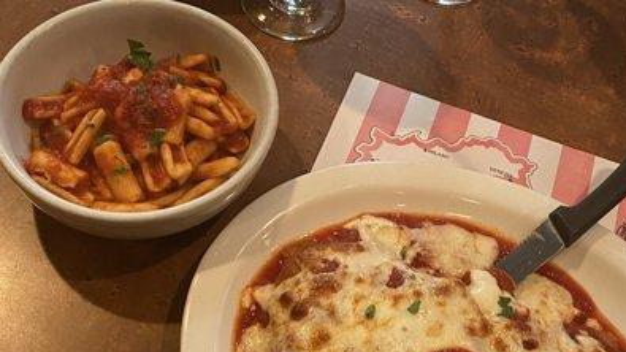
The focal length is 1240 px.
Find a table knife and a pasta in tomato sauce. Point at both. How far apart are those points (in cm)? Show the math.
Table knife: at (591, 205), depth ~ 71.2 cm
Pasta in tomato sauce: at (138, 133), depth ~ 65.2 cm
Offset across the image ~ 25.0 cm
Depth offset = 71.2 - 65.2 = 6.0 cm
Total distance = sqrt(offset across the image**2 + depth offset**2) = sqrt(25.0**2 + 6.0**2) = 25.7 cm
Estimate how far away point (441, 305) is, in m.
0.64
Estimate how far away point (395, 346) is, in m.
0.62
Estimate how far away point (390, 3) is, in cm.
85.5
